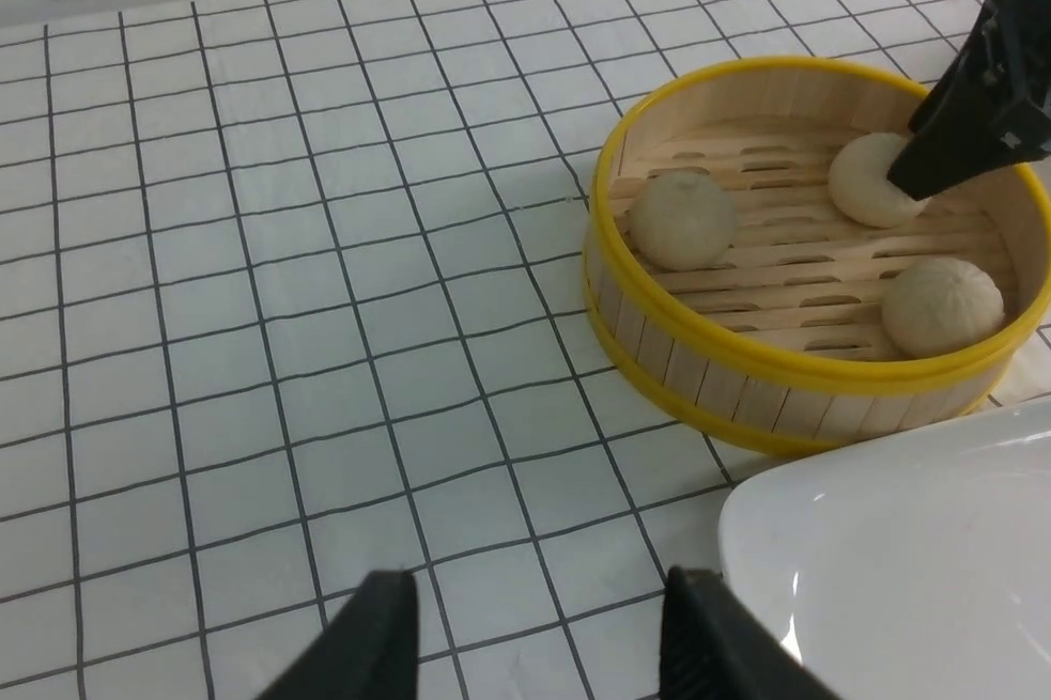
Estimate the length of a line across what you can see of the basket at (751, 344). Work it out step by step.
Physical span ≈ 22.0 cm
Opposite edges: (619, 124), (989, 389)
Span in pixels = √((989 − 619)² + (389 − 124)²) = 455 px
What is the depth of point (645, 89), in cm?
62.1
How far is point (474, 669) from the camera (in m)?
0.39
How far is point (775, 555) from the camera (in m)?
0.42
